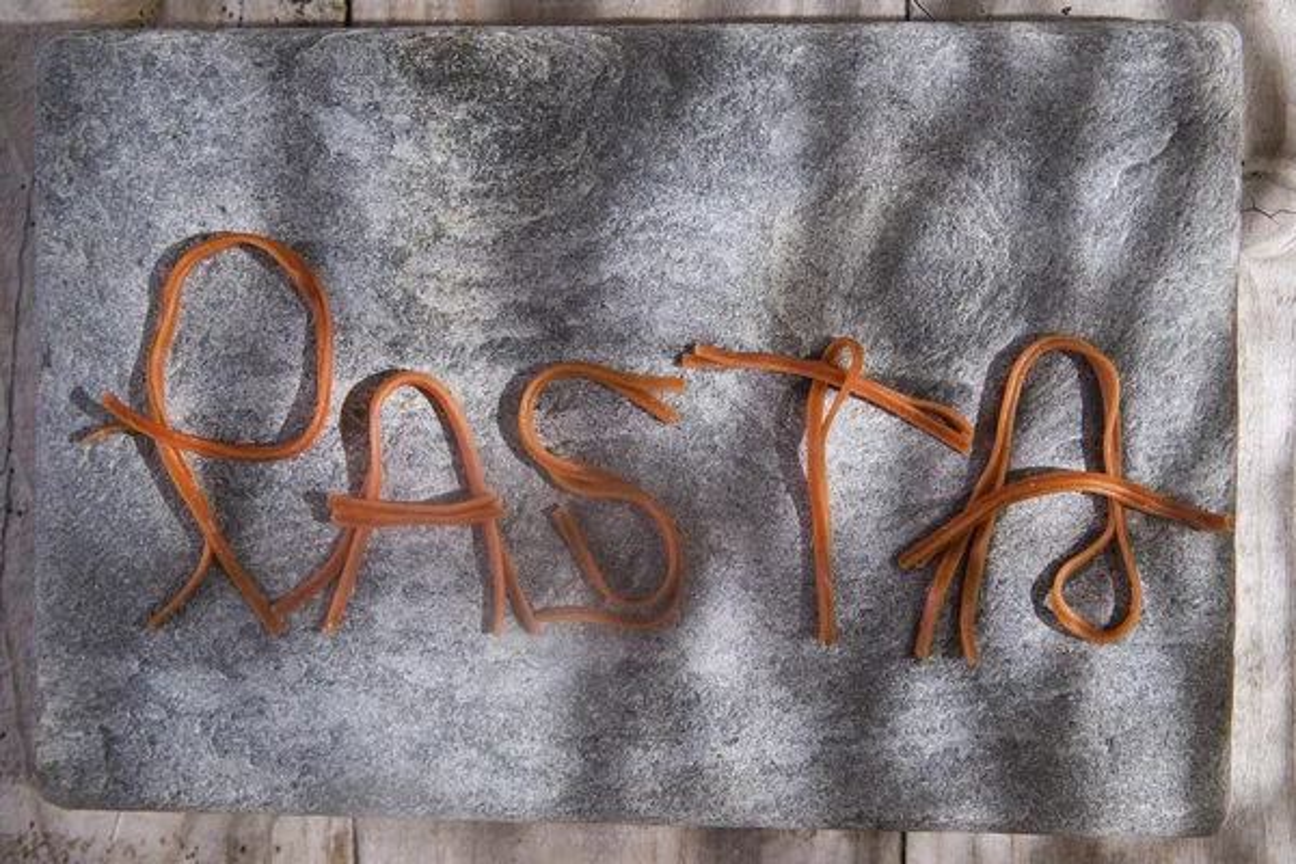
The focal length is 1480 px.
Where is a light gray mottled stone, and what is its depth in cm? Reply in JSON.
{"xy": [642, 275], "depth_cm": 37.3}
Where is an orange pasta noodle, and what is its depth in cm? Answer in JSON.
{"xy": [208, 446], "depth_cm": 37.1}
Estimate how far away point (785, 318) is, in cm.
37.3
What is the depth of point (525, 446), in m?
0.369
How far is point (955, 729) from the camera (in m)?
0.375
